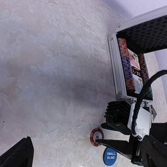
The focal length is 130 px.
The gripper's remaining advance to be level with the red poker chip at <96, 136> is 12 centimeters.
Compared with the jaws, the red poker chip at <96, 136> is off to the right.
